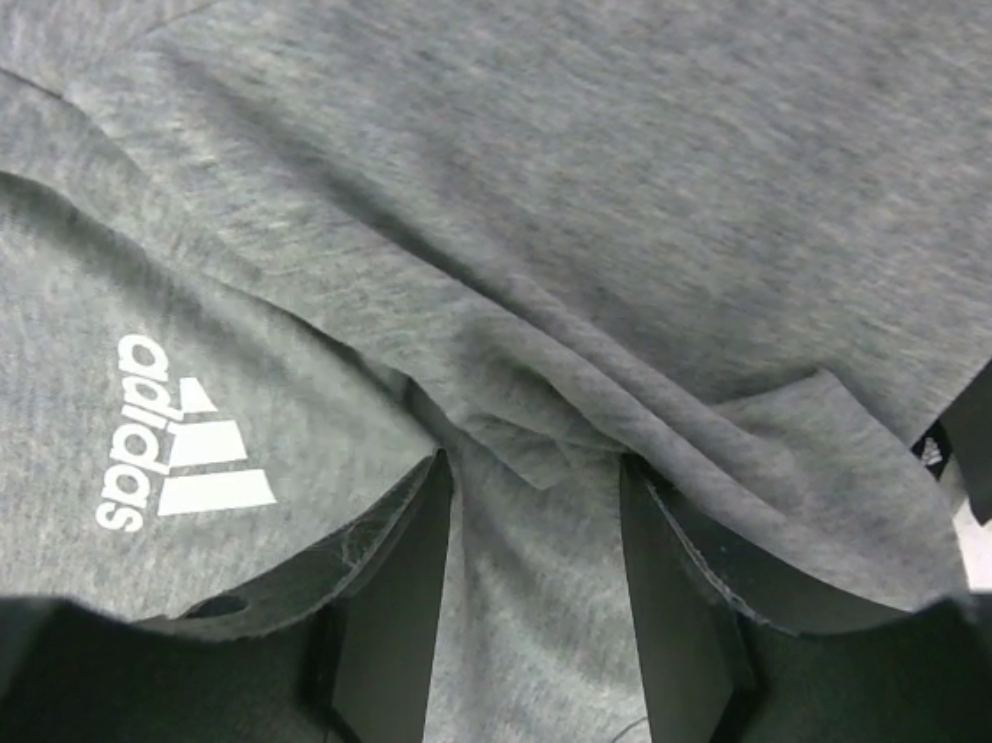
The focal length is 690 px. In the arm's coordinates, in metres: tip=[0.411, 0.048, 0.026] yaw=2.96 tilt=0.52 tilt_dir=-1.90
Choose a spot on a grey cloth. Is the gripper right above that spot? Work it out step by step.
Grey cloth: at (708, 214)
Where the gripper would land: (530, 457)
Error right in the image ~ 0.035 m
Error up in the image ~ 0.054 m
Image right, in the arm's axes = (cos(yaw), sin(yaw)) = (cos(2.96), sin(2.96)) = (-0.984, 0.181)
Image up, in the arm's axes = (-sin(yaw), cos(yaw)) = (-0.181, -0.984)
Move = error right * image right + error up * image up = 0.035 * (-0.984, 0.181) + 0.054 * (-0.181, -0.984) = (-0.044, -0.047) m
Target = tip + move = (0.411, 0.048) + (-0.044, -0.047) = (0.367, 0.001) m
Length of the move = sqrt((-0.044)**2 + (-0.047)**2) = 0.064 m
Lined up (within 0.02 m)? 0.064 >= 0.02, so no
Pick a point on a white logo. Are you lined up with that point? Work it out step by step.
White logo: at (202, 443)
Where the gripper would land: (530, 457)
Error right in the image ~ -0.075 m
Error up in the image ~ 0.003 m
Image right, in the arm's axes = (cos(yaw), sin(yaw)) = (cos(2.96), sin(2.96)) = (-0.984, 0.181)
Image up, in the arm's axes = (-sin(yaw), cos(yaw)) = (-0.181, -0.984)
Move = error right * image right + error up * image up = -0.075 * (-0.984, 0.181) + 0.003 * (-0.181, -0.984) = (0.073, -0.017) m
Target = tip + move = (0.411, 0.048) + (0.073, -0.017) = (0.484, 0.031) m
Length of the move = sqrt(0.073**2 + (-0.017)**2) = 0.075 m
Lined up (within 0.02 m)? 0.075 >= 0.02, so no
